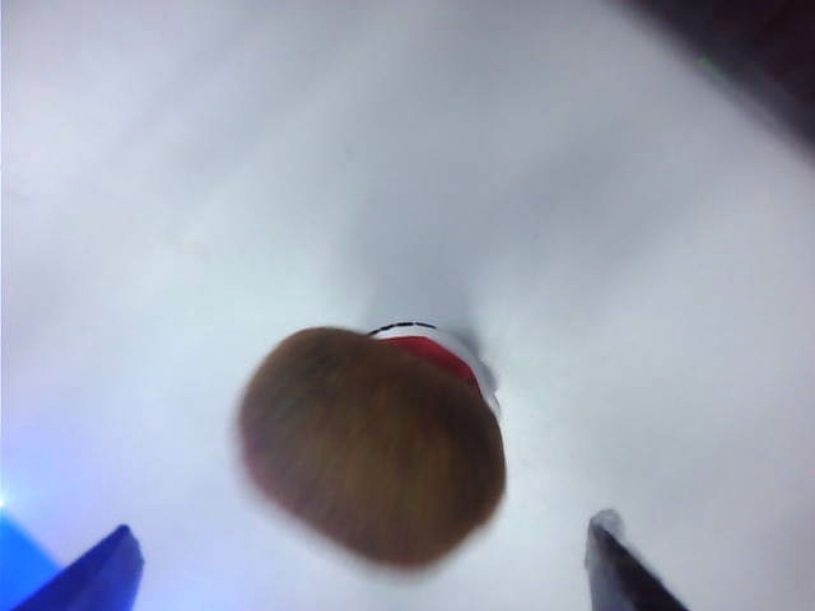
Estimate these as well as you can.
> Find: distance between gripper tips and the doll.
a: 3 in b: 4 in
b
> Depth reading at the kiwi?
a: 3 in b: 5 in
b
